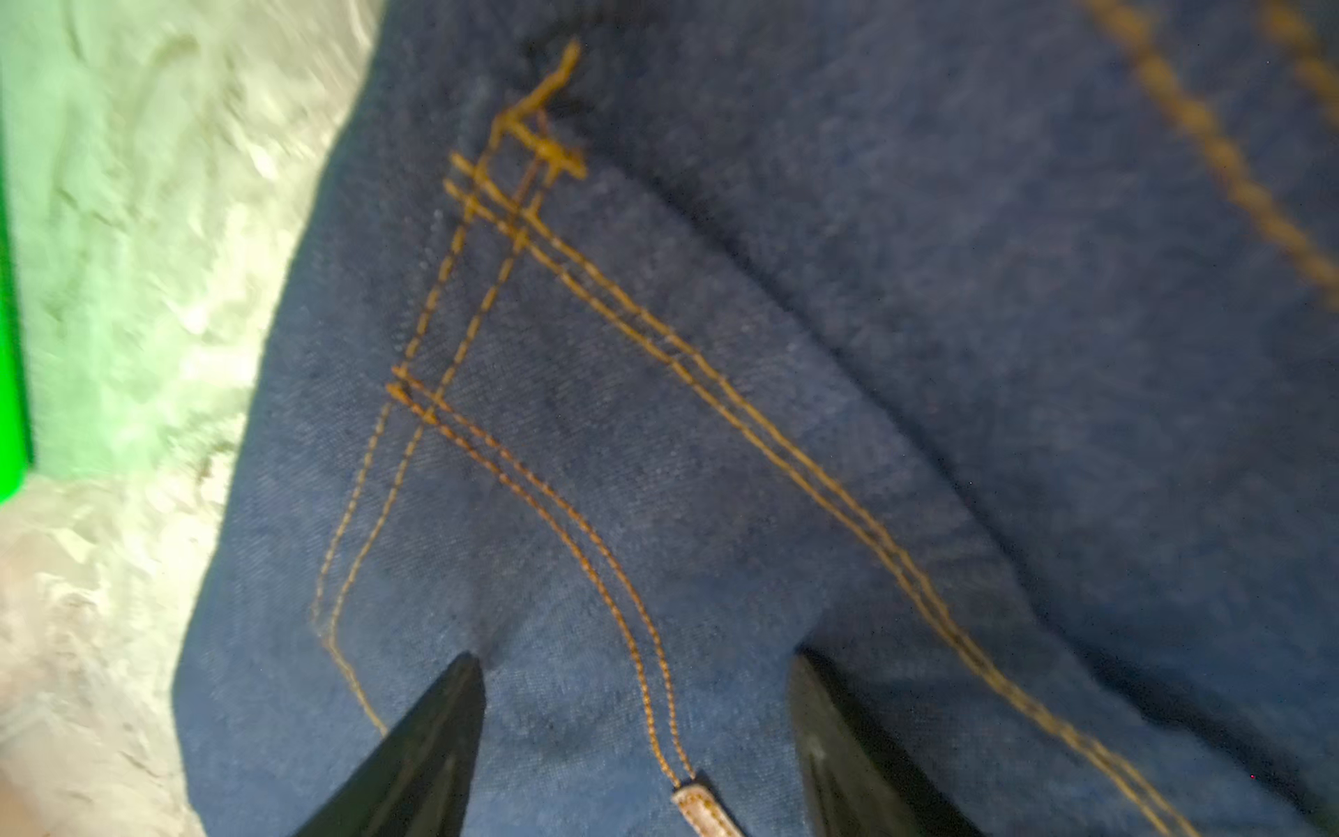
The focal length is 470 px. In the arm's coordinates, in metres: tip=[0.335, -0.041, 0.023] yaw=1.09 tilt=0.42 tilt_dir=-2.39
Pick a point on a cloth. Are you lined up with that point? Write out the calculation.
Cloth: at (593, 341)
Going straight down, the gripper lands at: (645, 652)
Gap right in the image ≈ -0.011 m
Gap up in the image ≈ 0.062 m
Image right, in the arm's axes = (cos(yaw), sin(yaw)) = (cos(1.09), sin(1.09)) = (0.462, 0.887)
Image up, in the arm's axes = (-sin(yaw), cos(yaw)) = (-0.887, 0.462)
Move = gap right · image right + gap up · image up = -0.011 · (0.462, 0.887) + 0.062 · (-0.887, 0.462) = (-0.060, 0.019) m
Goal = tip + move = (0.335, -0.041) + (-0.060, 0.019) = (0.275, -0.022) m
Length of the move = √((-0.060)² + 0.019²) = 0.063 m
Lined up (within 0.02 m)? 0.063 ≥ 0.02, so no
